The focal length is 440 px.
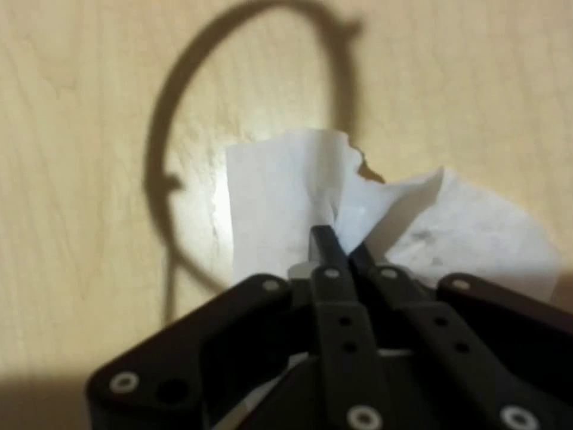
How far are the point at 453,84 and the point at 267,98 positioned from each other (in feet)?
0.25

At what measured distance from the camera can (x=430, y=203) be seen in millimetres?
171

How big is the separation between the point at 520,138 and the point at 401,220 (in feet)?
0.18

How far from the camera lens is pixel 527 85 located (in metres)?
0.18

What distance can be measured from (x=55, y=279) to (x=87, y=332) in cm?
3.0

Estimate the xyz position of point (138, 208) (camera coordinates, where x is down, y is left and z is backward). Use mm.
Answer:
(-3, 69, -199)

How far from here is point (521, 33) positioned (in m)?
0.18

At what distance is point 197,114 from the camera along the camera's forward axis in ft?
0.65

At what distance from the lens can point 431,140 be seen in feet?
0.59

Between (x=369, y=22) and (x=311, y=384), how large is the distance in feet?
0.52

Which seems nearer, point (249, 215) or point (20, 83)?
point (249, 215)

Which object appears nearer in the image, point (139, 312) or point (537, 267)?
point (537, 267)

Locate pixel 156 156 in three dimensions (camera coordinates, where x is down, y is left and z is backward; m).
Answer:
(-0.027, 0.061, -0.200)

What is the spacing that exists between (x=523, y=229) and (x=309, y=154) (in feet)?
0.28

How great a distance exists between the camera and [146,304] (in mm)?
195

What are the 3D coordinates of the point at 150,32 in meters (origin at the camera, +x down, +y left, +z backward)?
(-0.087, 0.065, -0.206)

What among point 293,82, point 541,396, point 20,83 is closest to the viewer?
point 541,396

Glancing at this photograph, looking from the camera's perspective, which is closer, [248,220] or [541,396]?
[541,396]

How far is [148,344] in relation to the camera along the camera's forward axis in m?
0.10

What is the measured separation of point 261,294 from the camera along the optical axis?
11.6 centimetres

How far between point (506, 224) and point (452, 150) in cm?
3.5

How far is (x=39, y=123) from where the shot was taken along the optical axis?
0.21 m

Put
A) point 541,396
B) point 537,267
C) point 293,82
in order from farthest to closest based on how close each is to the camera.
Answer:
point 293,82, point 537,267, point 541,396
